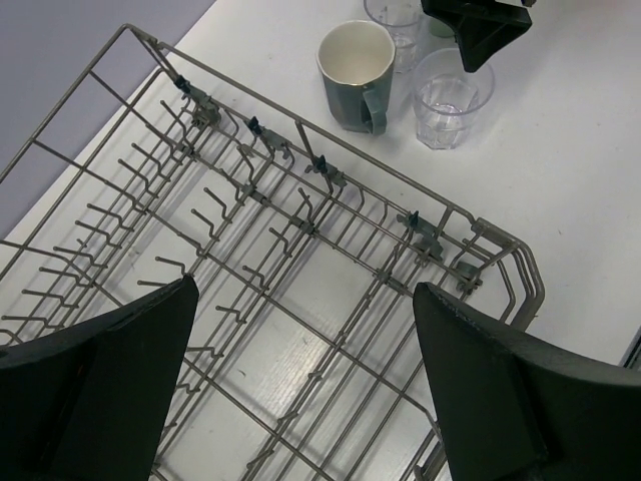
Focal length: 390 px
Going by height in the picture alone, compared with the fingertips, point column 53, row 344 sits lower.
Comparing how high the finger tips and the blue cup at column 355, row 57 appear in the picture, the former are lower.
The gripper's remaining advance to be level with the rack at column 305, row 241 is 0.214 meters.
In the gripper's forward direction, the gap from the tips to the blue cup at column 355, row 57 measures 0.360 meters.
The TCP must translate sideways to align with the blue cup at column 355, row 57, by 0.042 meters to the right.
